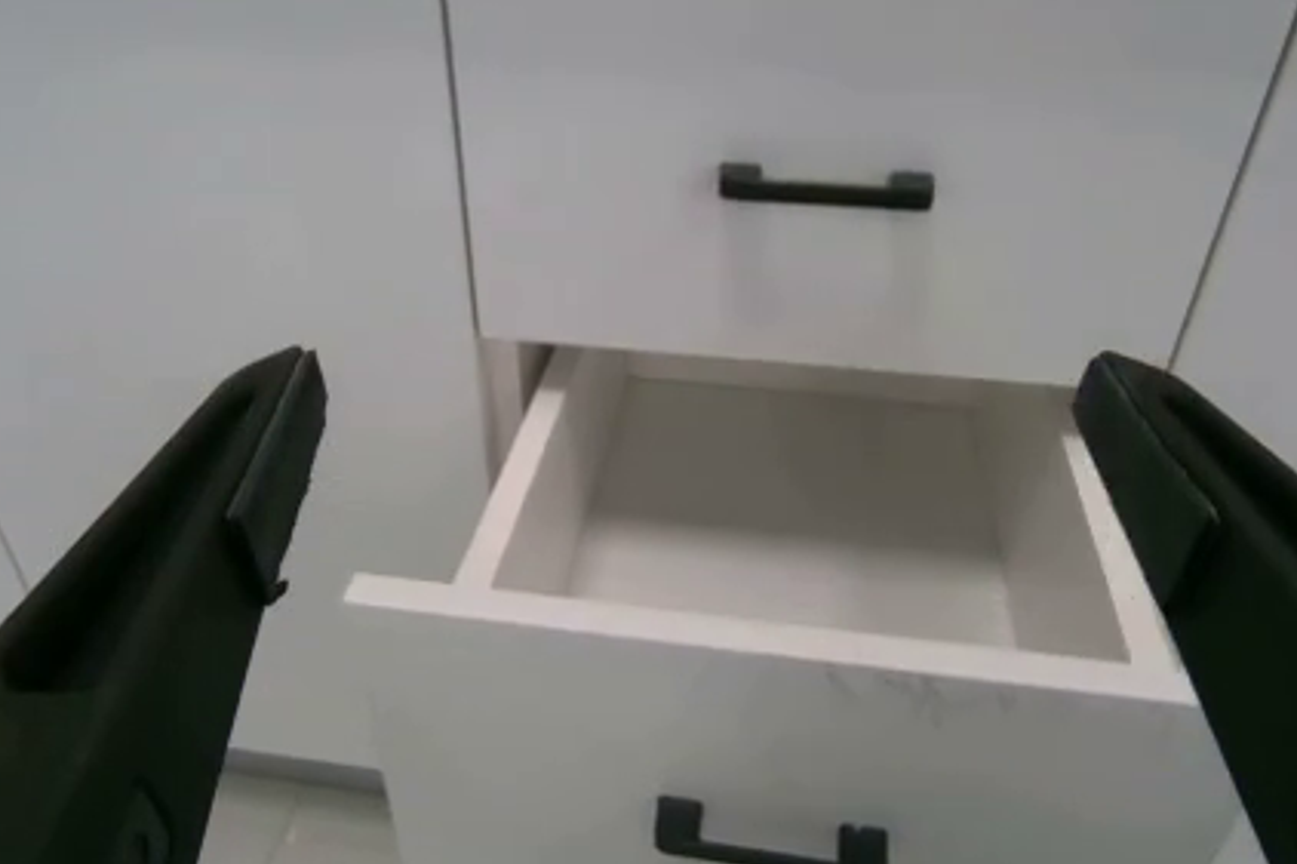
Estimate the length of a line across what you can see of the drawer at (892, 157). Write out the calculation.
Actual size ~ 37.0 cm
Opposite edges: (461, 143), (1235, 169)
Size in the image = sqrt((1235 - 461)**2 + (169 - 143)**2) = 774 px
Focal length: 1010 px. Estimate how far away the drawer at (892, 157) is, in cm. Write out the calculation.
Depth = focal length * actual size / size in the image = 1010 * 37.0 / 774 = 48.3 cm
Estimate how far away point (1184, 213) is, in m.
0.476
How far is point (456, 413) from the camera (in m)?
0.607
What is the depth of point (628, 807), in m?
0.462
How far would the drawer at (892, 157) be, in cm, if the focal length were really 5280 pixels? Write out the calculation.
Depth = focal length * actual size / size in the image = 5280 * 37.0 / 774 = 252.4 cm
